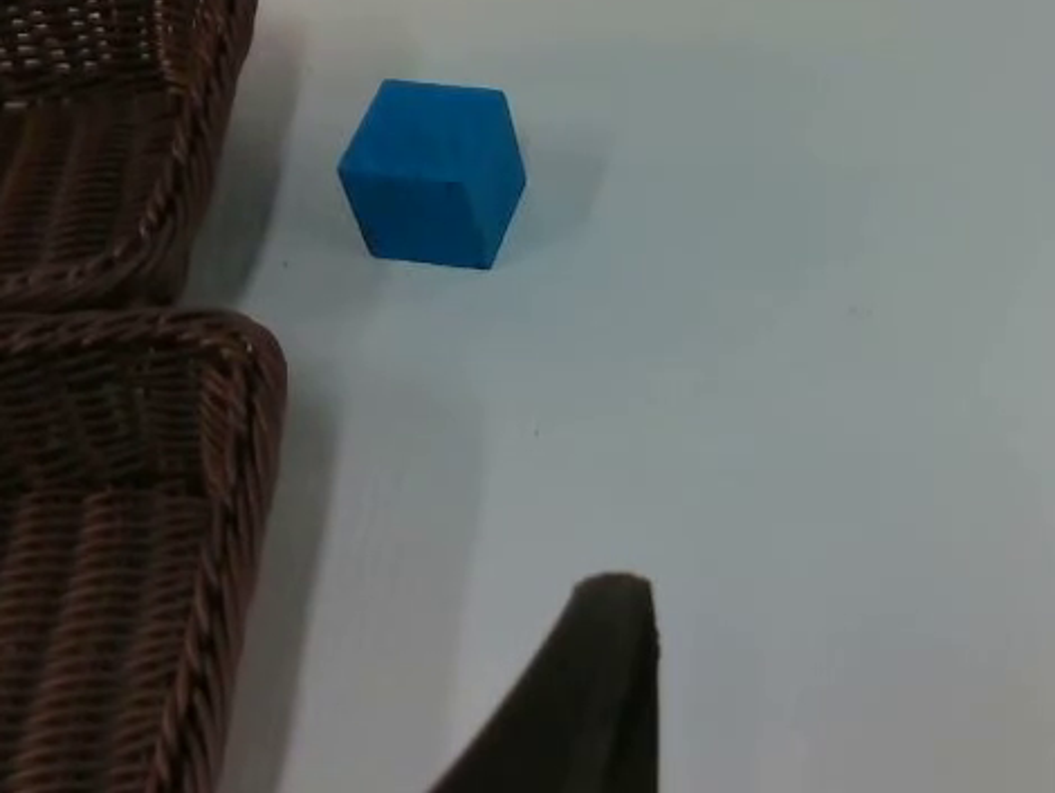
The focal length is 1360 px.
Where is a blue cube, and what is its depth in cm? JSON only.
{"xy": [432, 165], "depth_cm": 49.0}
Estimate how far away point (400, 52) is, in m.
0.607
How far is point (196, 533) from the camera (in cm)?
43.9
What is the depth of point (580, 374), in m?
0.485
